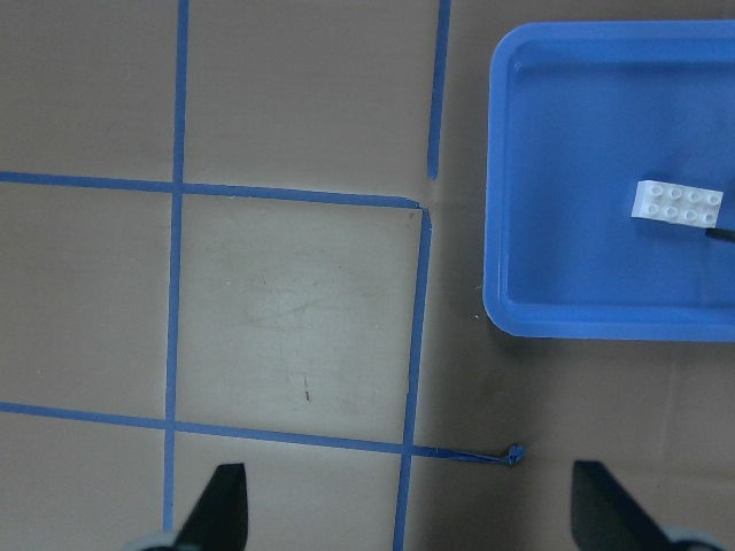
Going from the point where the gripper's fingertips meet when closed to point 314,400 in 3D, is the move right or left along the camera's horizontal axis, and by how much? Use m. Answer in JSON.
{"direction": "left", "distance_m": 0.068}

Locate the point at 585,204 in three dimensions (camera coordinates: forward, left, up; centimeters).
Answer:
(48.0, -19.3, 6.6)

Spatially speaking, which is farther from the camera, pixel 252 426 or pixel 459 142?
pixel 252 426

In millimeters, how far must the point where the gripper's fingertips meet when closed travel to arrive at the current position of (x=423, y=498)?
402

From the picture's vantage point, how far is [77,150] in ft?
1.693

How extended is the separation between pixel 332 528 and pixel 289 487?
6.0 cm

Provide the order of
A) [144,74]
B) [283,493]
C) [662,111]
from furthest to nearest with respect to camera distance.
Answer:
[283,493] > [144,74] > [662,111]

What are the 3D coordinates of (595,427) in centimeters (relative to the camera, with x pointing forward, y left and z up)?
(50.4, -21.3, -14.2)

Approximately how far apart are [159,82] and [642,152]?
1.467 feet

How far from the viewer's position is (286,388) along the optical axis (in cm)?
52.6

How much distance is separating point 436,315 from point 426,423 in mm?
107

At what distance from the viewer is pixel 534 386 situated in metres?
0.504

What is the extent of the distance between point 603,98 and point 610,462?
0.337 m

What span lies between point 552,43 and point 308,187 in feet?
0.801

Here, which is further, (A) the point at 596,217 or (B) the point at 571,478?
(B) the point at 571,478

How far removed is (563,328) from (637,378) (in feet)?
0.322

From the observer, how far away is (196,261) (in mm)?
518

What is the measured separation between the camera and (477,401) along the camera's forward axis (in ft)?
1.675

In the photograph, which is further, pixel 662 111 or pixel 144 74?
pixel 144 74

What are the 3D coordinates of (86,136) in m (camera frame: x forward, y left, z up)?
(0.513, 0.274, 0.137)

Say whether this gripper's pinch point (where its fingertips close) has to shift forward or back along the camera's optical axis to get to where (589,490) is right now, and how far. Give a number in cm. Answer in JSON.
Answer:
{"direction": "back", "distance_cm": 2.7}

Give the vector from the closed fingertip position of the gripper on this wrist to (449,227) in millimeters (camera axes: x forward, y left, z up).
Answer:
(334, -61, 104)

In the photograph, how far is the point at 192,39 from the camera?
495 mm

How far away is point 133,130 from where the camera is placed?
1.669ft

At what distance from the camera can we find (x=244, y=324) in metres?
0.522

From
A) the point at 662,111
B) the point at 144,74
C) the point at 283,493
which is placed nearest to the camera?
the point at 662,111

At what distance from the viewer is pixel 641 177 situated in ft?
1.554
